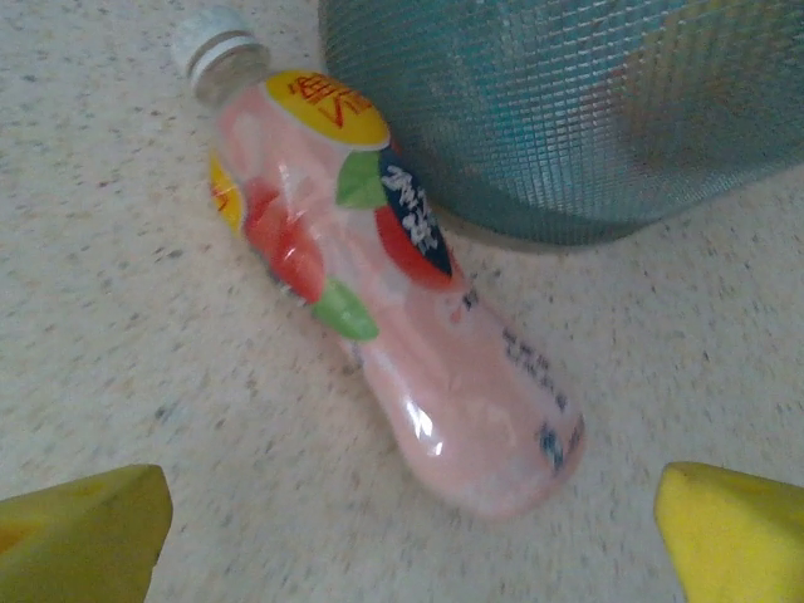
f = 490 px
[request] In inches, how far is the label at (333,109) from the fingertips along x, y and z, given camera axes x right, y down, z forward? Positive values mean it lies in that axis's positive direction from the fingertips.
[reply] (-1.0, -3.9, 2.6)
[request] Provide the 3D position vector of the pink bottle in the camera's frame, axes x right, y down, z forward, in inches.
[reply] (-1.1, -1.5, 6.1)
